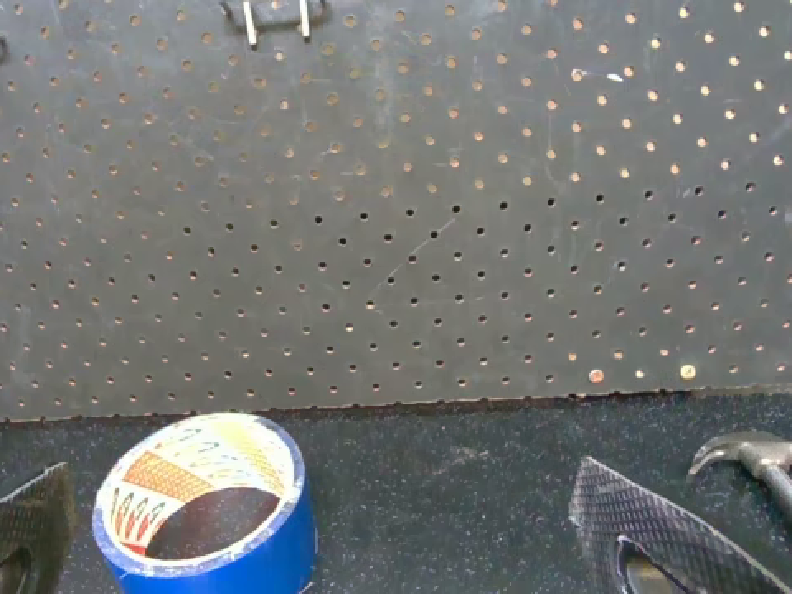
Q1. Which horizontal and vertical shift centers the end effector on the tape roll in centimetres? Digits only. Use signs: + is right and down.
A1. (-6.3, 15.6)

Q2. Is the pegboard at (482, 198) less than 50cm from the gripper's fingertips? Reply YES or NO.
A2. YES

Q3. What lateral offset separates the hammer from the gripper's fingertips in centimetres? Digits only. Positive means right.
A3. 21.1

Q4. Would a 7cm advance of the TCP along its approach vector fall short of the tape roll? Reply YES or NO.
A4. YES

